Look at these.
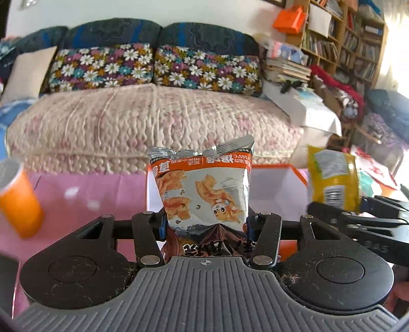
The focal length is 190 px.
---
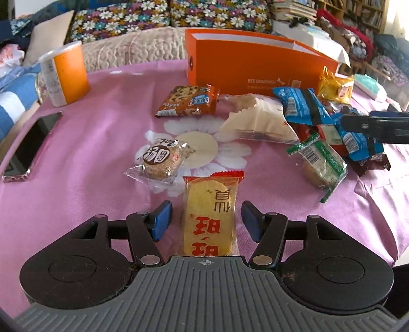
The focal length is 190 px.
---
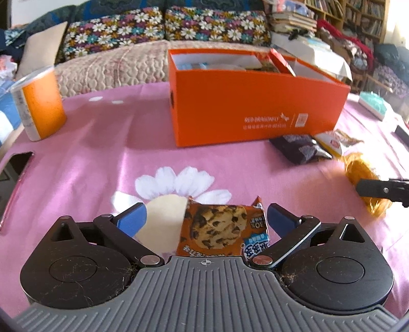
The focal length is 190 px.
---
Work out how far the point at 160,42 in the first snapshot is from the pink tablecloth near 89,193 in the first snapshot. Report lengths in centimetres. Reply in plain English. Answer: The straight-line distance between the point at 160,42 in the first snapshot and the pink tablecloth near 89,193 in the first snapshot is 114.5 cm.
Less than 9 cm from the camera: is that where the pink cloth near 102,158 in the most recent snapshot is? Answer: Nope
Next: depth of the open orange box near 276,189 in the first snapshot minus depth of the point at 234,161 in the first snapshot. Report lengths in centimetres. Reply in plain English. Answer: The open orange box near 276,189 in the first snapshot sits deeper in the scene than the point at 234,161 in the first snapshot, by 26.7 cm.
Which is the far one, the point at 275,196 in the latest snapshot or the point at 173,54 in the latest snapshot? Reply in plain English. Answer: Of the point at 275,196 in the latest snapshot and the point at 173,54 in the latest snapshot, the more distant from the viewpoint is the point at 173,54 in the latest snapshot.
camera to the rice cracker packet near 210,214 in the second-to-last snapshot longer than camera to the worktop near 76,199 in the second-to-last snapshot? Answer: Nope
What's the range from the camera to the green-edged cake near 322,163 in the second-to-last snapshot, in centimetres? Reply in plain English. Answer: From where the picture was taken, the green-edged cake near 322,163 in the second-to-last snapshot is about 18.4 cm away.
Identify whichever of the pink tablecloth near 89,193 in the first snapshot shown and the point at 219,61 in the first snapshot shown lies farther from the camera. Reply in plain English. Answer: As for the pink tablecloth near 89,193 in the first snapshot shown and the point at 219,61 in the first snapshot shown, the farther away is the point at 219,61 in the first snapshot shown.
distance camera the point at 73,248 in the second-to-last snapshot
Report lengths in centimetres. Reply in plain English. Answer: The point at 73,248 in the second-to-last snapshot lies at roughly 5.6 cm from the camera.
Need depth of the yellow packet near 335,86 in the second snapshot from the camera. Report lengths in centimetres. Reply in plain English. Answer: From where the picture was taken, the yellow packet near 335,86 in the second snapshot is about 27.0 cm away.
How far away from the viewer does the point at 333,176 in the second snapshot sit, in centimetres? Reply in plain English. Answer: The point at 333,176 in the second snapshot appears at a camera distance of 17.7 cm.
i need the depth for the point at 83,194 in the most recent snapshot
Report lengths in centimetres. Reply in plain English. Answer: The photo places the point at 83,194 in the most recent snapshot at a depth of 17.8 cm.
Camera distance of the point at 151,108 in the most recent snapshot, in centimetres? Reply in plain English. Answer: The z-distance from the camera to the point at 151,108 in the most recent snapshot is 32.4 cm.
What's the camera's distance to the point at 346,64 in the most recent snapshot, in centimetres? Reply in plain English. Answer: The camera's distance to the point at 346,64 in the most recent snapshot comes out to 87.6 cm.
